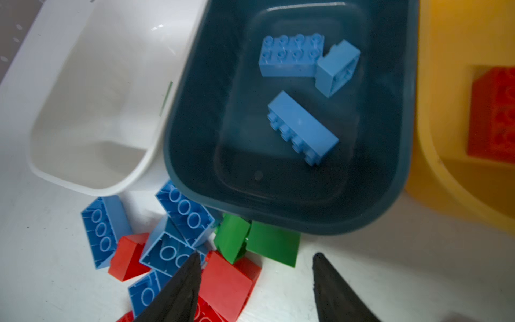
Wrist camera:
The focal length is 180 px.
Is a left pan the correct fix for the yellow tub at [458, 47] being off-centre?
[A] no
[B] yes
A
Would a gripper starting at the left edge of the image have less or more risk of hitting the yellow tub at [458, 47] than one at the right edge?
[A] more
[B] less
B
